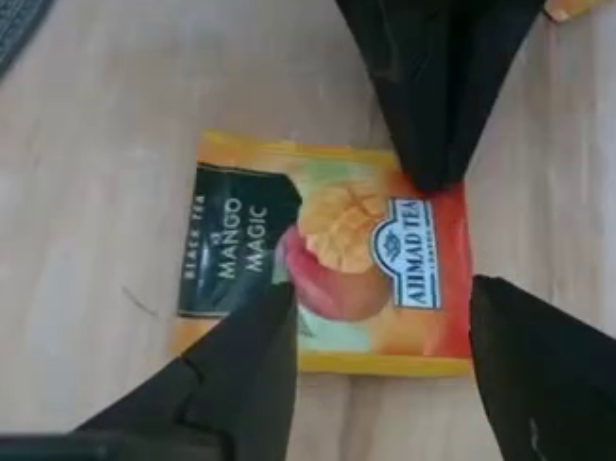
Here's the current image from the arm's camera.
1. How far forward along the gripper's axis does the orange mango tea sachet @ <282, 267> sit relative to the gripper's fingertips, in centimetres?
4.5 cm or so.
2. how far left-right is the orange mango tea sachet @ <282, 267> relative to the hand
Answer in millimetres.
Close to 21 mm to the left.
